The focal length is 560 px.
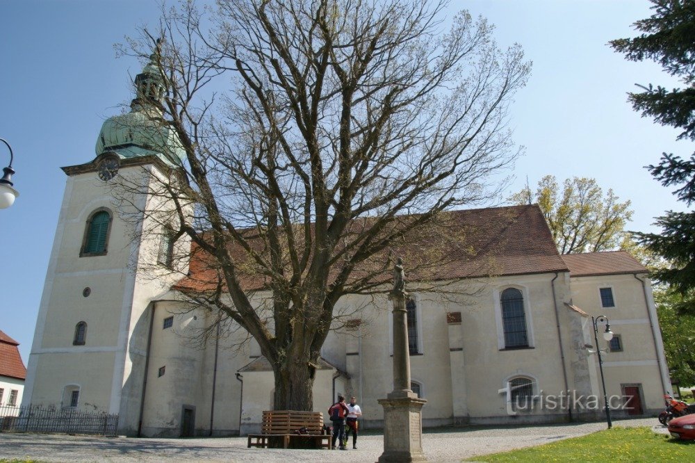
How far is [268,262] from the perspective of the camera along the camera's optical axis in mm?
15531

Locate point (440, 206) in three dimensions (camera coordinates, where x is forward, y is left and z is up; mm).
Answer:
(16484, -2737, 748)

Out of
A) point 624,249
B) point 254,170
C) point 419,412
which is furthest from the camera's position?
point 624,249

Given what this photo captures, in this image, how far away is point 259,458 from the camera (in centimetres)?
1080

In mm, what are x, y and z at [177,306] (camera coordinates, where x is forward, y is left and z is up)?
(26484, 8053, -3541)

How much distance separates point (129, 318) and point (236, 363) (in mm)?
5486

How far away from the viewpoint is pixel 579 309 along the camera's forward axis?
27031 mm

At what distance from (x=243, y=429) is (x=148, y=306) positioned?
7468 mm

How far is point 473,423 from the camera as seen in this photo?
23578mm

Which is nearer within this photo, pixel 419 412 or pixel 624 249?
pixel 419 412

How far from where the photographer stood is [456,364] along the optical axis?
24156 mm

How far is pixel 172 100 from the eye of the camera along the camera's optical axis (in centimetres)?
1664

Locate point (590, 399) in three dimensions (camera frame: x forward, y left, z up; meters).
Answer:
(22.66, -9.85, -6.80)

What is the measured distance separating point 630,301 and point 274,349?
19334 millimetres

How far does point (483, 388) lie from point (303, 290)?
12665 mm

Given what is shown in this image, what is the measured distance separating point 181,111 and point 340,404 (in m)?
9.69

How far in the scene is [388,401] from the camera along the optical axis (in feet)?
34.4

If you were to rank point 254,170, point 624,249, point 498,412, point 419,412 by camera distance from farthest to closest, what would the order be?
point 624,249 > point 498,412 > point 254,170 > point 419,412

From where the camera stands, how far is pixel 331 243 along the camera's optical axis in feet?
53.2

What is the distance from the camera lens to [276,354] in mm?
15734

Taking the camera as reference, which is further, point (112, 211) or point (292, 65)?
point (112, 211)

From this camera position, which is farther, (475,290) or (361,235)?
(475,290)

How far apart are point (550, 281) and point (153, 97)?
59.3 ft
